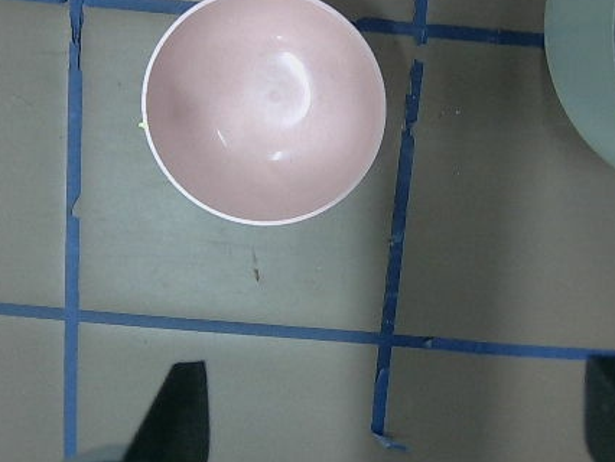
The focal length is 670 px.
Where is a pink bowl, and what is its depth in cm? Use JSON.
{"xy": [264, 93], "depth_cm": 46.7}
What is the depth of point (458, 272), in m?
0.504
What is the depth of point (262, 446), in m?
0.532
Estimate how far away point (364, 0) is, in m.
0.464
